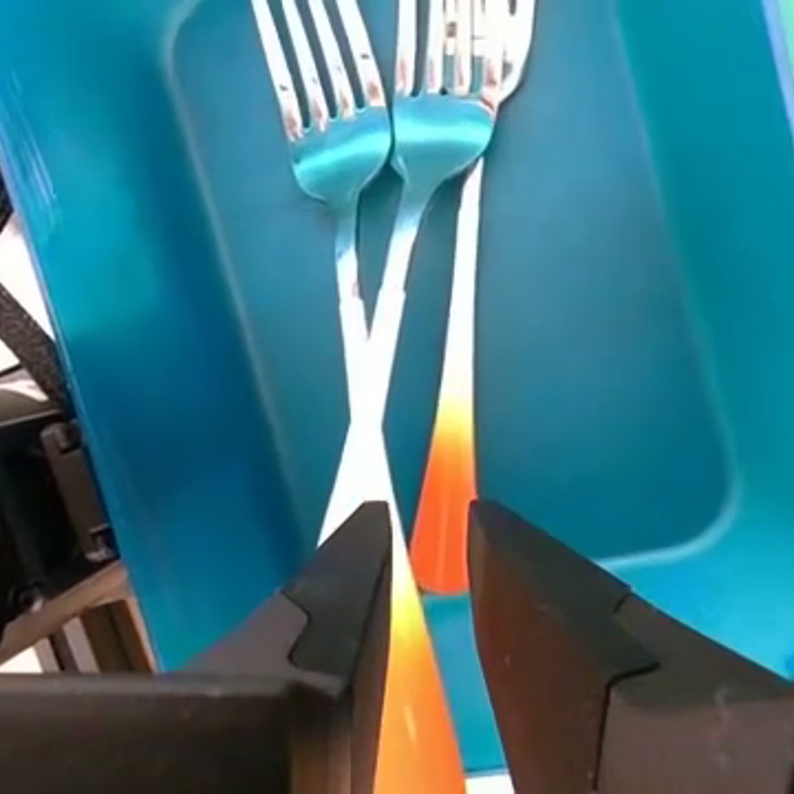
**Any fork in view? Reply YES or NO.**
YES.

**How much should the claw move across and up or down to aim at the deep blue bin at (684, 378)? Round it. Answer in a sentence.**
Pointing the fingers straight at the deep blue bin at (684, 378) calls for a shift of 7 cm to the right and 0 cm up.

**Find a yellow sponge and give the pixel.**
I can't answer that: there isn't a yellow sponge in the photo.

